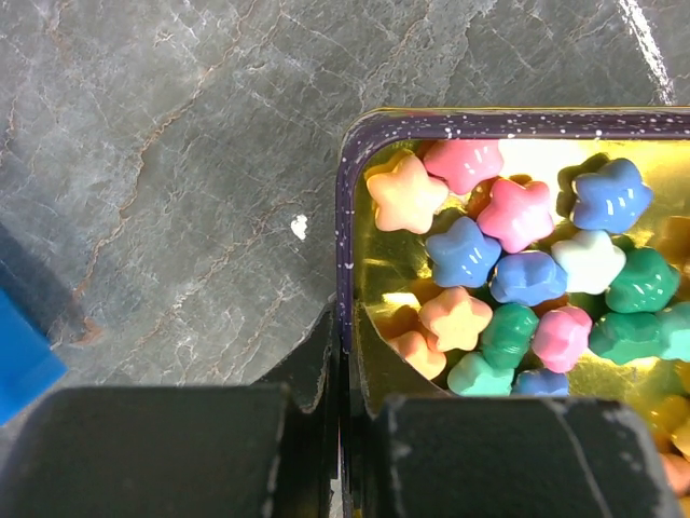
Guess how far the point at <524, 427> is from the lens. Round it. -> 3cm
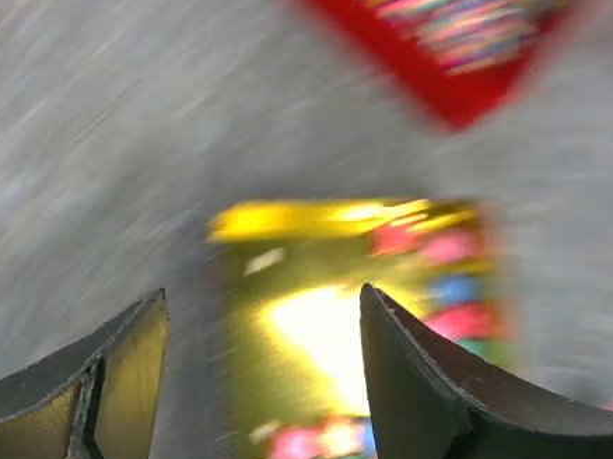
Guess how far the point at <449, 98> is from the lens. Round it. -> 38cm
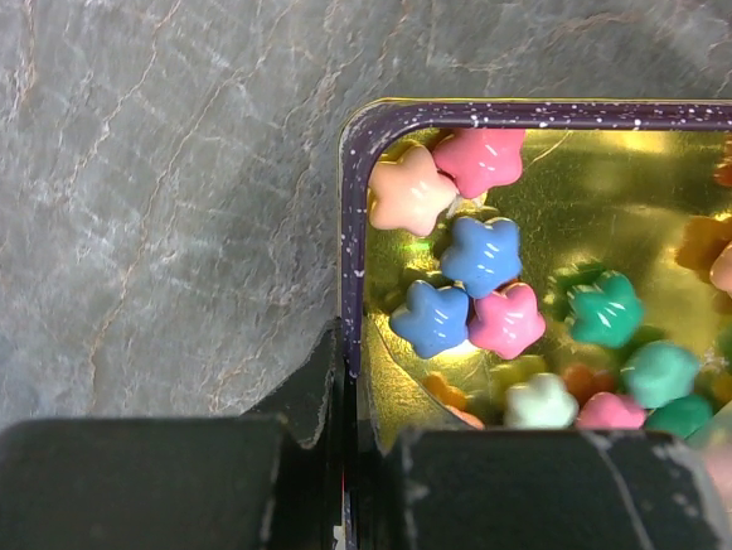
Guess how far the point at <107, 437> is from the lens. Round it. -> 3cm
